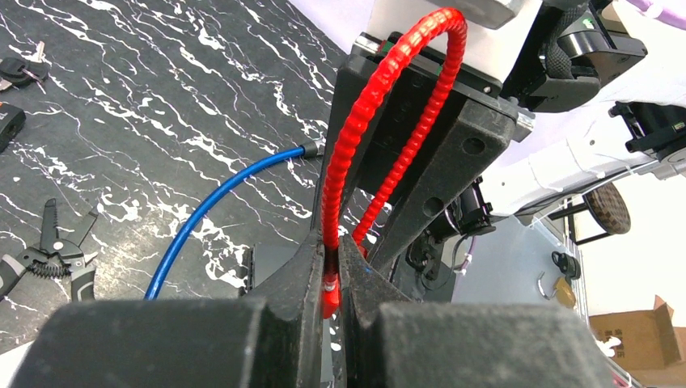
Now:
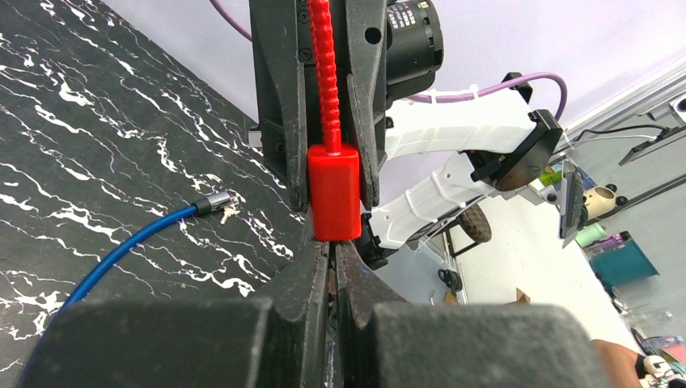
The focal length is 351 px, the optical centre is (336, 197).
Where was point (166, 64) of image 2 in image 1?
[288, 13]
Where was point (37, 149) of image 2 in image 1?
[179, 85]
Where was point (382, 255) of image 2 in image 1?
[489, 222]
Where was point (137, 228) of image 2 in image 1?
[251, 162]
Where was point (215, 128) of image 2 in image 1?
[328, 76]
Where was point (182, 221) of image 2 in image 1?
[290, 161]
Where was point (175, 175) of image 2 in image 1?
[288, 118]
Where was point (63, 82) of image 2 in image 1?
[202, 27]
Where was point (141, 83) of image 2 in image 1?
[265, 31]
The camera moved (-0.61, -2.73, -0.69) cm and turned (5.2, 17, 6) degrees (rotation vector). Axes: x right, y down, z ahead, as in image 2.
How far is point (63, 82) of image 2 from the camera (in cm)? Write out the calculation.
In image 1: (202, 27)
Lens distortion: small
Corrected for the turn = (202, 27) rotated by (-5.2, -17, -6) degrees = (53, 60)
Shift in y = 60 - 82 = -22 px
Pixels from centre = 60 - 197 = -137 px
Depth = (focal length × move down - pixels from centre × move ahead) / shift = (351 × (-2.73) - (-137) × (-0.69)) / (-22) = (-958.23 - 94.53) / (-22) = -1052.76 / (-22) = 47.9 cm
